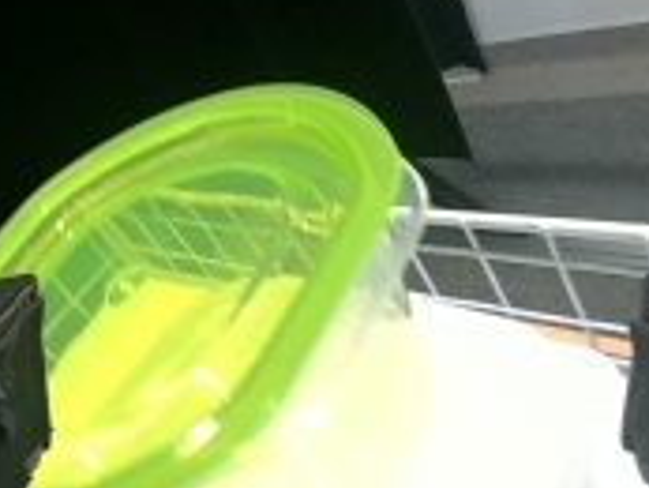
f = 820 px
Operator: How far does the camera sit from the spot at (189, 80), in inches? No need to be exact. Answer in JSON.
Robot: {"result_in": 56}
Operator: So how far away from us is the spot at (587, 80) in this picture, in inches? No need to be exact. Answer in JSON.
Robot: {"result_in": 70}
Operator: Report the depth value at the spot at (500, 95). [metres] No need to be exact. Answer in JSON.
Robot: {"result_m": 1.86}
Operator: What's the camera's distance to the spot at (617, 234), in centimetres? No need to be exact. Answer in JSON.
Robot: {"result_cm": 20}
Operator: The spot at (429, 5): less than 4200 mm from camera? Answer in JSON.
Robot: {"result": true}
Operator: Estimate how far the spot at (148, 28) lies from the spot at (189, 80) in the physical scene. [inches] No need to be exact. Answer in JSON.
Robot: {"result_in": 5}
